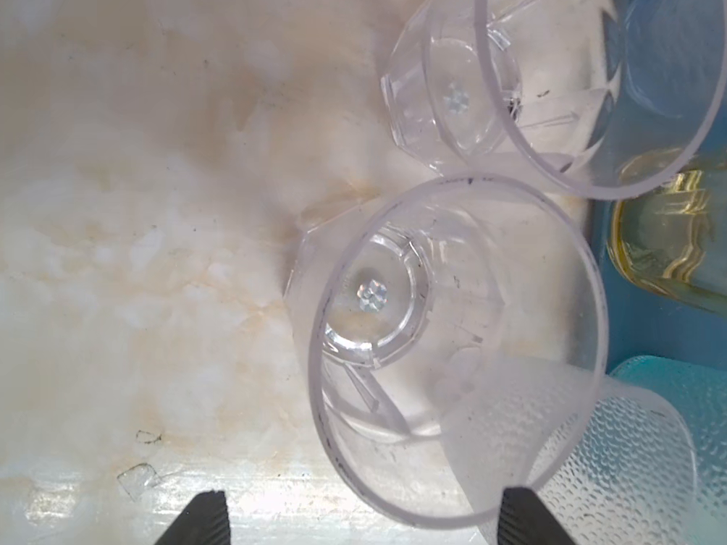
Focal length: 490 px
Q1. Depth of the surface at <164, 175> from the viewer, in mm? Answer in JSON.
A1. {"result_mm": 171}

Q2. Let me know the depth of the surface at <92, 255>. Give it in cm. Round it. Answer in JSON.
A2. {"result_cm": 17}

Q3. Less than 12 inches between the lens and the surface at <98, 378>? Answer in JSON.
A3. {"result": true}

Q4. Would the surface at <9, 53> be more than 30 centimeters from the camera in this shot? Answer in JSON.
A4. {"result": false}

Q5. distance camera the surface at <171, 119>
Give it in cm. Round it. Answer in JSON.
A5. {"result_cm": 17}

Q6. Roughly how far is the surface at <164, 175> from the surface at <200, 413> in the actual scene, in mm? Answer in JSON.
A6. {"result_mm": 84}

